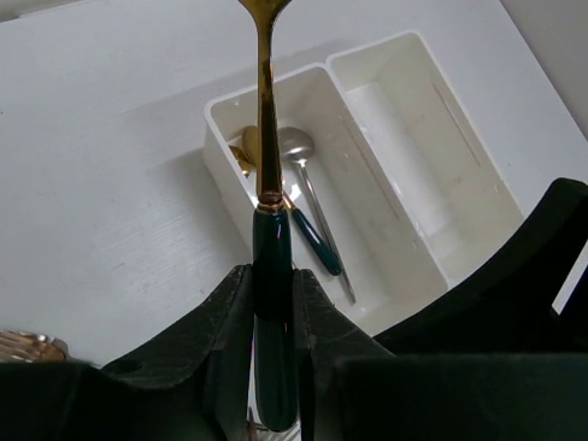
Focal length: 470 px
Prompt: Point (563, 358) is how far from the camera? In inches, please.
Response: 1.3 in

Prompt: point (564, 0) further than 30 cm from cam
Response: yes

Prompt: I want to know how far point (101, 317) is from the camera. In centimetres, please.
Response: 42.7 cm

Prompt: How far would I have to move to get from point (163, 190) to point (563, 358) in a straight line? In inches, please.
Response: 18.6 in

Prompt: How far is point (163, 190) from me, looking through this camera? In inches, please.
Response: 18.9 in

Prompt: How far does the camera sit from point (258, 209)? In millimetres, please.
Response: 136 mm

